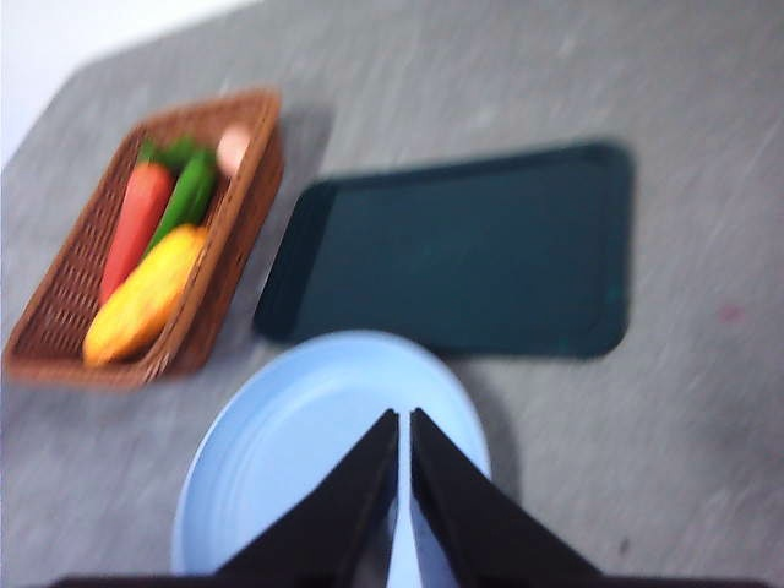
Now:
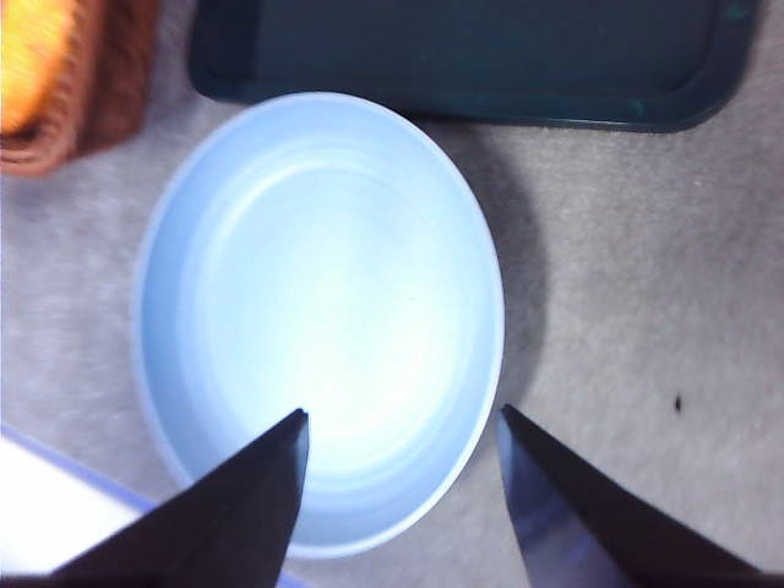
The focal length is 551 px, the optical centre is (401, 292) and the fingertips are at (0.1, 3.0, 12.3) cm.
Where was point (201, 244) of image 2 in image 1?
[243, 447]
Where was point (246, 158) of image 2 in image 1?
[293, 378]
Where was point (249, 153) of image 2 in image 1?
[296, 374]
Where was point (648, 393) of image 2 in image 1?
[601, 539]
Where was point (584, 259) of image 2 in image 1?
[543, 444]
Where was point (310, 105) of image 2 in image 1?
[347, 340]
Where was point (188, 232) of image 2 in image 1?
[237, 434]
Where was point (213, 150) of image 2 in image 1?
[273, 371]
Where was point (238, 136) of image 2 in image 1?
[292, 362]
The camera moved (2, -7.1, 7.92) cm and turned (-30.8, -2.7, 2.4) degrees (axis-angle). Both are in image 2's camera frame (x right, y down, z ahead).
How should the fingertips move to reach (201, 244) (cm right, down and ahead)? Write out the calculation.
Same point in image 1: (243, 447)
Lens distortion: small
Corrected for the turn = (243, 447) rotated by (30.8, 2.7, -2.4) degrees = (272, 149)
Parallax in y = 149 - 244 = -95 px
Pixels from centre = 149 - 292 = -143 px
Depth = (focal length * move down - pixels from centre * move ahead) / parallax = (551 * (-7.1) - (-143) * 7.92) / (-95) = (-3912.1 - (-1132.56)) / (-95) = -2779.54 / (-95) = 29.3 cm
Right of the camera = (x - centre x) * depth / focal length = (201 - 401) * 29.3 / 551 = -10.6 cm
Down from the camera = (y - centre y) * depth / focal length = (244 - 292) * 29.3 / 551 = -2.6 cm
From the fingertips = (right, down, depth) - fingertips = (-10.6, -2.6, 29.3) - (0.1, 3.0, 12.3) = (-10.7, -5.6, 17.0) cm
Between the fingers? no
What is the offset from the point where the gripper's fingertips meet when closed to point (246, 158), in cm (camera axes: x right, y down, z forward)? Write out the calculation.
Same point in image 1: (293, 378)
Lens distortion: small
Corrected for the turn = (293, 378) rotated by (30.8, 2.7, -2.4) degrees = (312, 75)
Parallax in y = 75 - 158 = -83 px
Pixels from centre = 75 - 292 = -217 px
Depth = (focal length * move down - pixels from centre * move ahead) / parallax = (551 * (-7.1) - (-217) * 7.92) / (-83) = (-3912.1 - (-1718.64)) / (-83) = -2193.46 / (-83) = 26.4 cm
Right of the camera = (x - centre x) * depth / focal length = (246 - 401) * 26.4 / 551 = -7.4 cm
Down from the camera = (y - centre y) * depth / focal length = (158 - 292) * 26.4 / 551 = -6.4 cm
From the fingertips = (right, down, depth) - fingertips = (-7.4, -6.4, 26.4) - (0.1, 3.0, 12.3) = (-7.5, -9.4, 14.1) cm
Between the fingers? no
